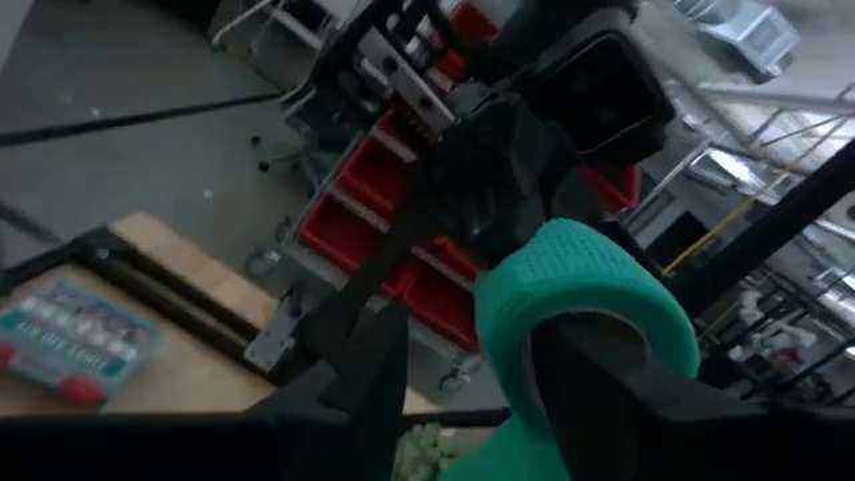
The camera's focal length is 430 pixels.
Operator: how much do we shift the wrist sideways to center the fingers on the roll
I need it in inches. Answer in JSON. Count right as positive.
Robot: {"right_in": 0.9}
